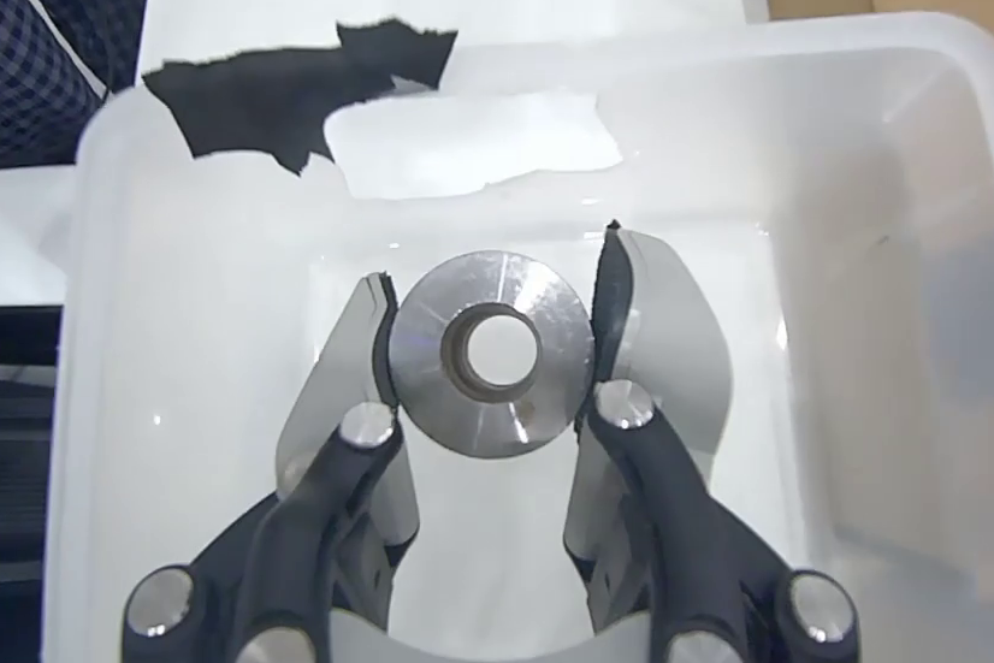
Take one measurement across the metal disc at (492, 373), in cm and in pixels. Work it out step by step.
Physical span ≈ 3.9 cm
Endpoints: (492, 250), (492, 460)
Span in the image = 460 − 250 = 210 px
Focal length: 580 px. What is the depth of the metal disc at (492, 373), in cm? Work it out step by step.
Distance from the camera = focal length × physical span / span in the image = 580 × 3.9 / 210 = 10.8 cm
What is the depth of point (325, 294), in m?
0.211
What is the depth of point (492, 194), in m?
0.178
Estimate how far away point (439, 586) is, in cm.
18.8
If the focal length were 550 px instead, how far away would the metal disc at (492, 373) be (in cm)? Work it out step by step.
Distance from the camera = focal length × physical span / span in the image = 550 × 3.9 / 210 = 10.2 cm
